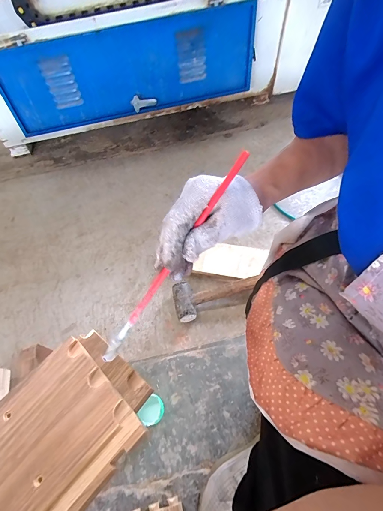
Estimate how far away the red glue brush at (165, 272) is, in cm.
26.1
